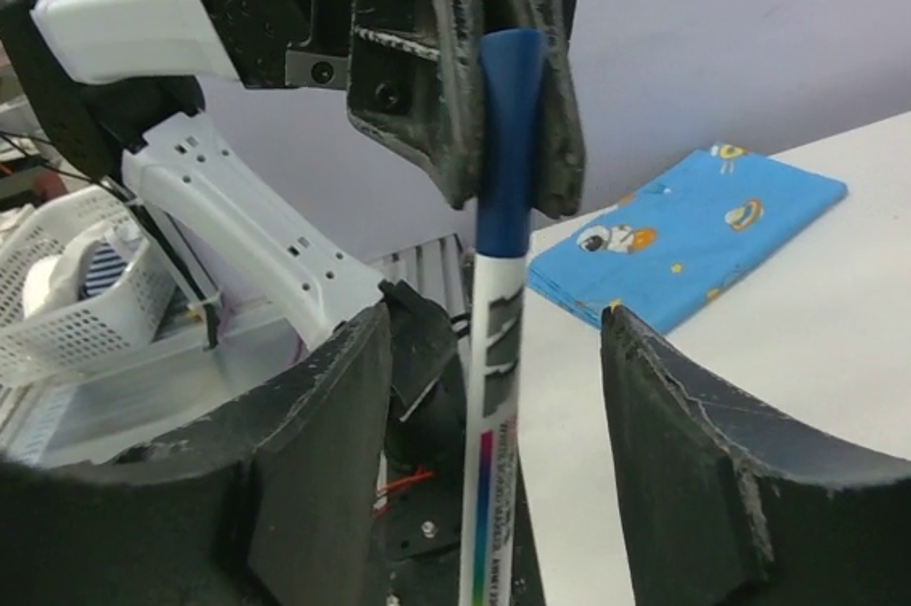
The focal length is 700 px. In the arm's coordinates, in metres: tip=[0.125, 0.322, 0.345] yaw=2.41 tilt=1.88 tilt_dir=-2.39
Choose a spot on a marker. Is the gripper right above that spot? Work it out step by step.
Marker: at (513, 47)
Spot straight below the gripper: (495, 317)
Offset right in the image ~ 0.019 m
Offset up in the image ~ 0.007 m
Image right, in the arm's axes = (cos(yaw), sin(yaw)) = (cos(2.41), sin(2.41)) = (-0.744, 0.668)
Image up, in the arm's axes = (-sin(yaw), cos(yaw)) = (-0.668, -0.744)
Move = offset right * image right + offset up * image up = 0.019 * (-0.744, 0.668) + 0.007 * (-0.668, -0.744) = (-0.019, 0.007) m
New position = tip + move = (0.125, 0.322) + (-0.019, 0.007) = (0.106, 0.329) m
Length of the move = sqrt((-0.019)**2 + 0.007**2) = 0.02025 m
Lined up (within 0.02 m)? 0.02025 >= 0.02, so no
